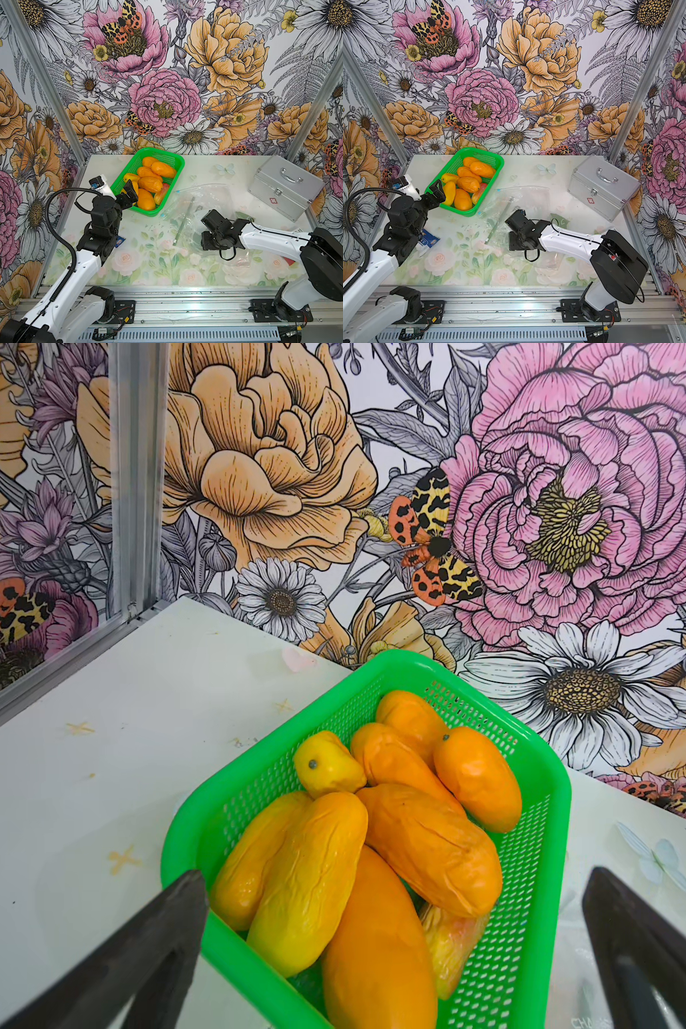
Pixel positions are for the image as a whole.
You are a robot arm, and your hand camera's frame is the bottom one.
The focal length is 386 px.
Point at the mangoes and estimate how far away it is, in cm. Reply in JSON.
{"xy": [427, 847], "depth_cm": 30.2}
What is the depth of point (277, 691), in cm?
48.7
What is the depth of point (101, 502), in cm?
41.8
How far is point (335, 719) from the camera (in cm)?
38.9
